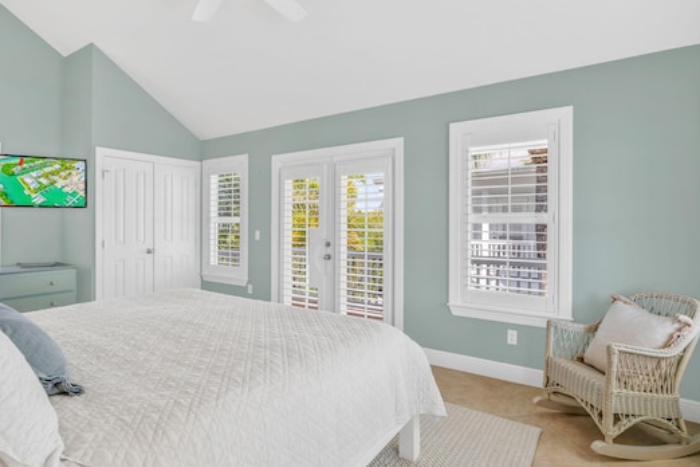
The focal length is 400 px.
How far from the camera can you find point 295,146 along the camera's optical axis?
4.39m

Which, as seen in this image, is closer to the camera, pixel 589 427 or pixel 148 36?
pixel 589 427

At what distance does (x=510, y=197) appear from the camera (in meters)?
3.19

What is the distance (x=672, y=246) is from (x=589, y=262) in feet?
1.52

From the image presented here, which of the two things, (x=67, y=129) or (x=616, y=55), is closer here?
(x=616, y=55)

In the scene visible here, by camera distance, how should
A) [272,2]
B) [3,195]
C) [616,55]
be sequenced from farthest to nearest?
[3,195] > [616,55] > [272,2]

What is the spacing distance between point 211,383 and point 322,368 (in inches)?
16.7

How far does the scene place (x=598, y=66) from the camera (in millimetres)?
2930

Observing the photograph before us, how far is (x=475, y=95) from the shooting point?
3.37m

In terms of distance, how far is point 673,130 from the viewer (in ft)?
8.95

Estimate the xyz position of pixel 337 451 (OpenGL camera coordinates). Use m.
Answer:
(-0.05, -0.79, -1.48)

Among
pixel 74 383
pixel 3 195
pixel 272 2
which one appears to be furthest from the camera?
pixel 3 195

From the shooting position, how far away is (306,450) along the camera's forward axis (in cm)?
134

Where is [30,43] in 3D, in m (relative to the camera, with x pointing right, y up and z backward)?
(-3.37, 2.00, -3.94)

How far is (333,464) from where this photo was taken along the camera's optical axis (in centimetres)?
145

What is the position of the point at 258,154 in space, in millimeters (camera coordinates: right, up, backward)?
(-1100, 933, -4666)

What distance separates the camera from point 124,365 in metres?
1.41

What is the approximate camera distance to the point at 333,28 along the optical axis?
312 centimetres

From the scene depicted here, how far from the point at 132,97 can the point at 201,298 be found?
9.90ft

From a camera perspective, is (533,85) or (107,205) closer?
(533,85)

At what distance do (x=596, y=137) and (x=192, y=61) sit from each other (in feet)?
11.7

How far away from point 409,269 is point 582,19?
2.21m

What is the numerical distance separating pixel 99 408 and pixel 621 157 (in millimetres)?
3268
